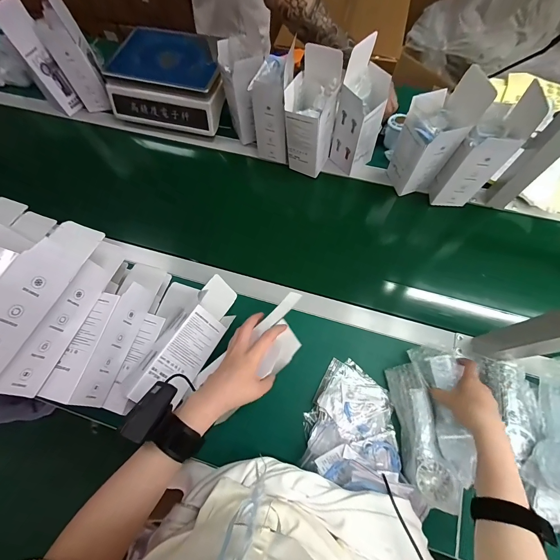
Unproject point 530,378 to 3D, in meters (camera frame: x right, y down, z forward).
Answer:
(0.412, 0.163, 0.485)

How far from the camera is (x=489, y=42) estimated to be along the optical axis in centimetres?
124.6

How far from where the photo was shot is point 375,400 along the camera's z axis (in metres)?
0.505

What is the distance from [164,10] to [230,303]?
4.814 feet

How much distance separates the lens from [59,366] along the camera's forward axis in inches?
16.50

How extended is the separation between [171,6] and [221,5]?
80.7 cm

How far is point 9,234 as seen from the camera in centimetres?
39.0

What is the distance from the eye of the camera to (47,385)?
0.408 meters

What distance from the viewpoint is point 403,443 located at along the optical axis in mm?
486

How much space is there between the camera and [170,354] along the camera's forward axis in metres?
0.442

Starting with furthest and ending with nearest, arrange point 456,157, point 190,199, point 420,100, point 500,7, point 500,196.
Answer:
1. point 500,7
2. point 190,199
3. point 500,196
4. point 456,157
5. point 420,100

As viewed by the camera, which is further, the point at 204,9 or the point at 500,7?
the point at 500,7

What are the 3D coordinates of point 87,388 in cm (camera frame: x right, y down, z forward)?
(-27.8, 15.6, 42.5)

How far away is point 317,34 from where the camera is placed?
588 millimetres

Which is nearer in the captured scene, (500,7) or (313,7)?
(313,7)

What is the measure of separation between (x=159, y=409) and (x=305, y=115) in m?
0.553

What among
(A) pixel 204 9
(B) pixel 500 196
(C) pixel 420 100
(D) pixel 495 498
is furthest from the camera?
(A) pixel 204 9

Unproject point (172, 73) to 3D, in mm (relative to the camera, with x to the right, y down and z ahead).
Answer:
(-249, -481, 683)

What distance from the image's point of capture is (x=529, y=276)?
2.873 ft

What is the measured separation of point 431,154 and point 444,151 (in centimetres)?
2.2

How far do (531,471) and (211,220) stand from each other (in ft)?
3.166

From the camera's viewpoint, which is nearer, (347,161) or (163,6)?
(347,161)

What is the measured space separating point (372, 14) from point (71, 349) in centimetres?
123.7
